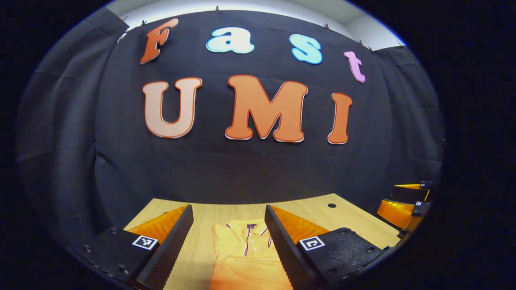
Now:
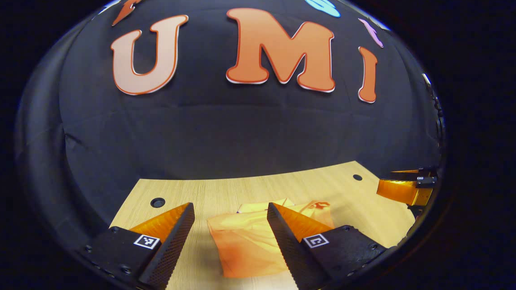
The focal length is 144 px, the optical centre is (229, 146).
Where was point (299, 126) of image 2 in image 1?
[275, 167]
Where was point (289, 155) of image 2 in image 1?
[269, 189]
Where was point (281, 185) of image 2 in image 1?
[263, 212]
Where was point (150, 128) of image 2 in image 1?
[173, 160]
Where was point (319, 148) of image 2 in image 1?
[295, 184]
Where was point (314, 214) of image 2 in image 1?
hidden
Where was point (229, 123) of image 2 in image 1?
[224, 163]
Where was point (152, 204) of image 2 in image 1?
hidden
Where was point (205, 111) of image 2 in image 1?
[210, 155]
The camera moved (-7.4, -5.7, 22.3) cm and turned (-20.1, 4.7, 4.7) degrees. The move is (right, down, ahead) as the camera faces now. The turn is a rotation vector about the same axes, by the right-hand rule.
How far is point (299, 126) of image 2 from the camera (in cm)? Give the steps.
Match in image 1: (275, 167)
Lens distortion: too large to triangulate
Depth by eye ≈ 44.1 cm
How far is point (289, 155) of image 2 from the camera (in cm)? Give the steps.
Match in image 1: (269, 189)
Lens distortion: too large to triangulate
Depth by eye ≈ 50.5 cm
